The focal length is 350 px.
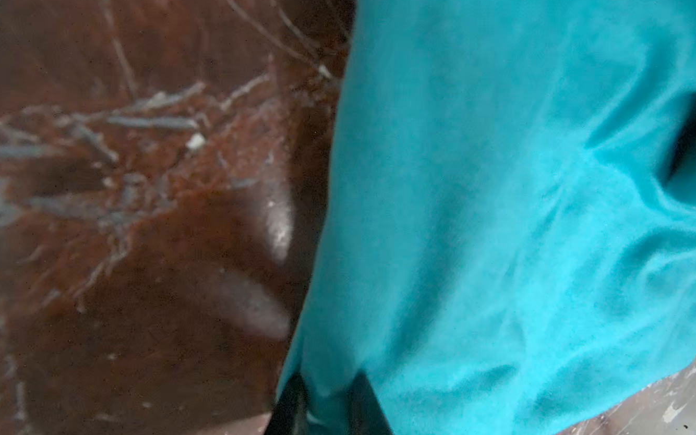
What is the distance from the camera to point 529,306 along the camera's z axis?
10.5 cm

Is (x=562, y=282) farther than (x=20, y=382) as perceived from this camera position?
Yes

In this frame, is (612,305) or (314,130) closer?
(314,130)

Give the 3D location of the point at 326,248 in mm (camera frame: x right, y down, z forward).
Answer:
(-5, 6, 77)

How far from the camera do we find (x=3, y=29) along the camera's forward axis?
0.136 ft

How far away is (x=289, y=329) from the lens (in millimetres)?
88

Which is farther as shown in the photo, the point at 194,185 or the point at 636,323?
the point at 636,323

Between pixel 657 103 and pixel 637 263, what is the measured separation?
0.176ft

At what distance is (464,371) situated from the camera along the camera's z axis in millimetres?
108

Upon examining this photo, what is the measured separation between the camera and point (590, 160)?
0.087 metres

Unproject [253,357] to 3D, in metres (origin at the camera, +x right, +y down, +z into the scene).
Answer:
(-0.023, 0.032, 0.087)

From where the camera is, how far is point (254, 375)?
9.0cm

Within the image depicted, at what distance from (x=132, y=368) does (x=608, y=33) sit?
11.6 centimetres

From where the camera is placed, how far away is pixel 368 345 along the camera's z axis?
8.9 centimetres

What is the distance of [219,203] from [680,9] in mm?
101

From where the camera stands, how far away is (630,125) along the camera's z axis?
0.274ft

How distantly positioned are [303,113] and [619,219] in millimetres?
93

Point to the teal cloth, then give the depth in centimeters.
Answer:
(532,156), 7.8 centimeters
